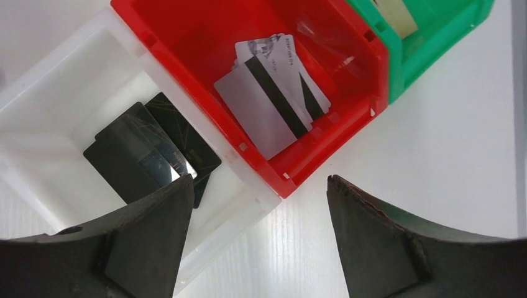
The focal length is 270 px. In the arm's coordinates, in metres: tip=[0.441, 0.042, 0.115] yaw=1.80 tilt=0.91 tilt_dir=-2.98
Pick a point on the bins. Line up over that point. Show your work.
Bins: pixel (260, 179)
Spot straight below the gripper: (256, 176)
Error right in the picture ≈ 0.002 m
Error up in the picture ≈ -0.004 m
Picture right, in the arm's axes = (cos(yaw), sin(yaw)) = (cos(1.80), sin(1.80)) = (-0.227, 0.974)
Picture up, in the arm's axes = (-sin(yaw), cos(yaw)) = (-0.974, -0.227)
Move = error right * picture right + error up * picture up = 0.002 * (-0.227, 0.974) + (-0.004) * (-0.974, -0.227) = (0.003, 0.003) m
Target = tip + move = (0.441, 0.042) + (0.003, 0.003) = (0.444, 0.045) m
Distance to move = sqrt(0.003^2 + 0.003^2) = 0.004 m
Lined up before the move (within 0.02 m)? 0.004 < 0.02, so yes
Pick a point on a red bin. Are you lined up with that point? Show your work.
Red bin: pixel (186, 38)
Spot straight below the gripper: (256, 176)
Error right in the picture ≈ -0.059 m
Error up in the picture ≈ 0.120 m
Picture right, in the arm's axes = (cos(yaw), sin(yaw)) = (cos(1.80), sin(1.80)) = (-0.227, 0.974)
Picture up, in the arm's axes = (-sin(yaw), cos(yaw)) = (-0.974, -0.227)
Move = error right * picture right + error up * picture up = -0.059 * (-0.227, 0.974) + 0.120 * (-0.974, -0.227) = (-0.103, -0.085) m
Target = tip + move = (0.441, 0.042) + (-0.103, -0.085) = (0.338, -0.043) m
Distance to move = sqrt((-0.103)^2 + (-0.085)^2) = 0.134 m
Lined up (within 0.02 m)? 0.134 >= 0.02, so no
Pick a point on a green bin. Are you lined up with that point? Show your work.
Green bin: pixel (435, 43)
Spot straight below the gripper: (256, 176)
Error right in the picture ≈ 0.147 m
Error up in the picture ≈ 0.104 m
Picture right, in the arm's axes = (cos(yaw), sin(yaw)) = (cos(1.80), sin(1.80)) = (-0.227, 0.974)
Picture up, in the arm's axes = (-sin(yaw), cos(yaw)) = (-0.974, -0.227)
Move = error right * picture right + error up * picture up = 0.147 * (-0.227, 0.974) + 0.104 * (-0.974, -0.227) = (-0.135, 0.120) m
Target = tip + move = (0.441, 0.042) + (-0.135, 0.120) = (0.306, 0.162) m
Distance to move = sqrt((-0.135)^2 + 0.120^2) = 0.181 m
Lined up (within 0.02 m)? 0.181 >= 0.02, so no
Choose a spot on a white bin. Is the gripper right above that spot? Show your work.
White bin: pixel (63, 81)
Spot straight below the gripper: (256, 176)
Error right in the picture ≈ -0.130 m
Error up in the picture ≈ 0.064 m
Picture right, in the arm's axes = (cos(yaw), sin(yaw)) = (cos(1.80), sin(1.80)) = (-0.227, 0.974)
Picture up, in the arm's axes = (-sin(yaw), cos(yaw)) = (-0.974, -0.227)
Move = error right * picture right + error up * picture up = -0.130 * (-0.227, 0.974) + 0.064 * (-0.974, -0.227) = (-0.033, -0.141) m
Target = tip + move = (0.441, 0.042) + (-0.033, -0.141) = (0.408, -0.099) m
Distance to move = sqrt((-0.033)^2 + (-0.141)^2) = 0.145 m
Lined up (within 0.02 m)? 0.145 >= 0.02, so no
